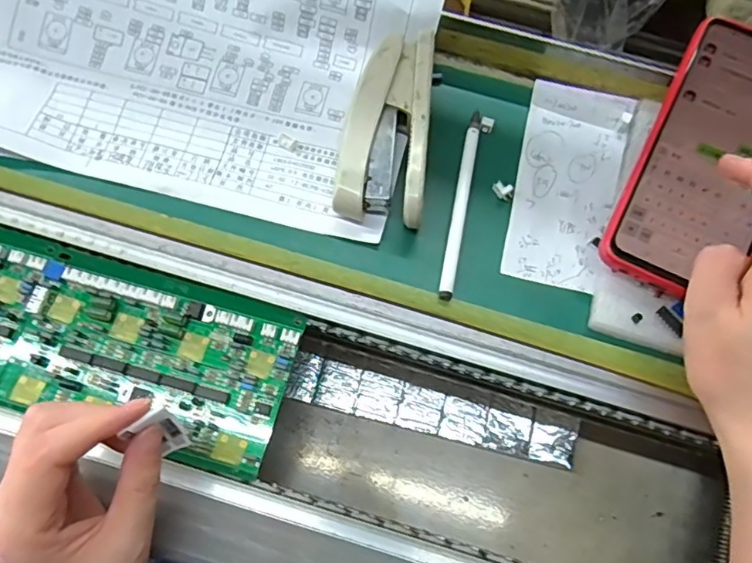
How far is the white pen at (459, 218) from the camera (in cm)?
33.0
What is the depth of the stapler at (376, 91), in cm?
32.9
